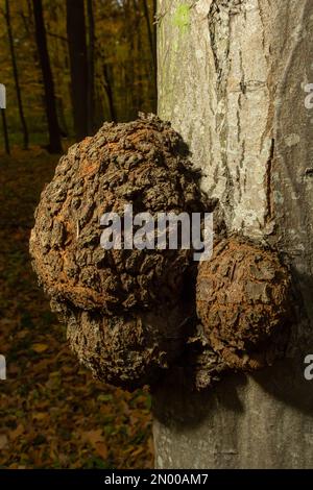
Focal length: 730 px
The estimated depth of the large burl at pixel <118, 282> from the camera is 89 centimeters.
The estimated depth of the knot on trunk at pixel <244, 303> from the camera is 85 centimeters.
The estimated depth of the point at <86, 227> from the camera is 90 centimeters.
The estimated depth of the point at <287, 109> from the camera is 83 centimeters.
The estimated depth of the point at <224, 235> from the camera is 89 centimeters.
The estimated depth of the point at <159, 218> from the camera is 89 centimeters.
